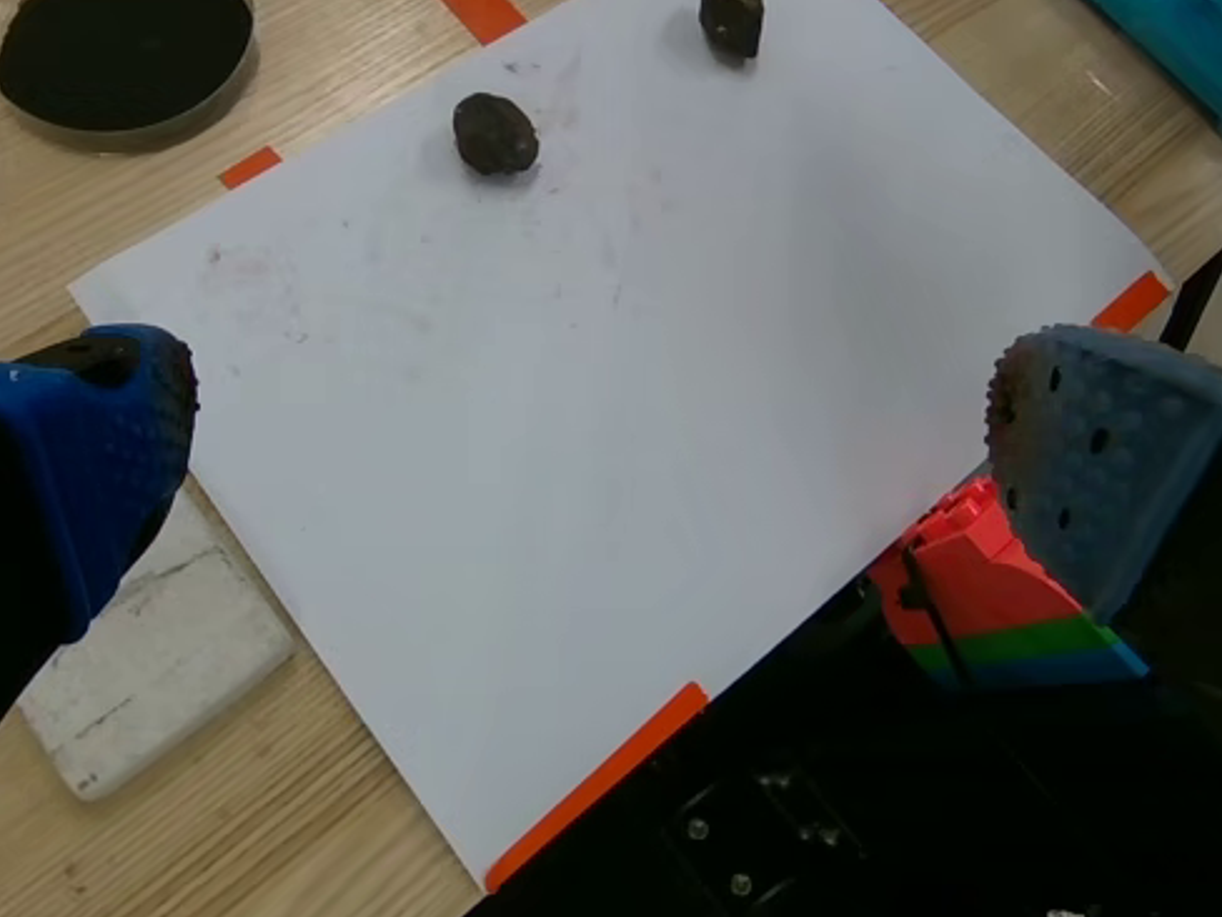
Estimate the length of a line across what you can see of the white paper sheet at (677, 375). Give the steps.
Actual size ~ 20.7 cm
Endpoints: (459, 63), (830, 593)
Size in the image = sqrt((830 - 459)**2 + (593 - 63)**2) = 647 px
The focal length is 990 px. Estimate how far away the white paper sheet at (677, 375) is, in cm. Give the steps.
Distance from the camera = focal length * actual size / size in the image = 990 * 20.7 / 647 = 31.7 cm
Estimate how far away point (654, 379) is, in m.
0.300
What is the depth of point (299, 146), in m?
0.318
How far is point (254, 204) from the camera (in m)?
0.309
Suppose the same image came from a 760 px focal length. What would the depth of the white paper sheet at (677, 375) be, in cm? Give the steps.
Distance from the camera = focal length * actual size / size in the image = 760 * 20.7 / 647 = 24.3 cm
